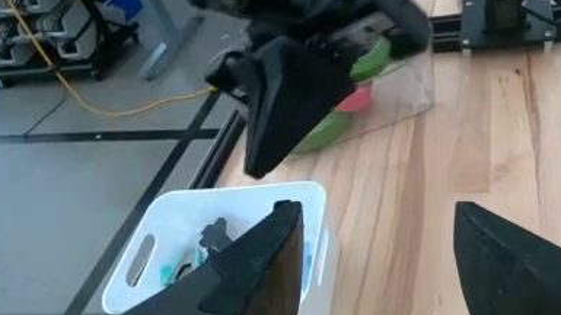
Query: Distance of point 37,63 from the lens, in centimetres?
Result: 308.8 cm.
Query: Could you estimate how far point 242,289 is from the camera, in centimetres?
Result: 6.7 cm.
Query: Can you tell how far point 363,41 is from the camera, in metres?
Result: 0.260 m.
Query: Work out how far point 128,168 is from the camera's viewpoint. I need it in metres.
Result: 2.249 m.
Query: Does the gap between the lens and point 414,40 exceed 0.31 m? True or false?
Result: False.
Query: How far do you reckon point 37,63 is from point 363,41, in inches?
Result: 128.4 in.
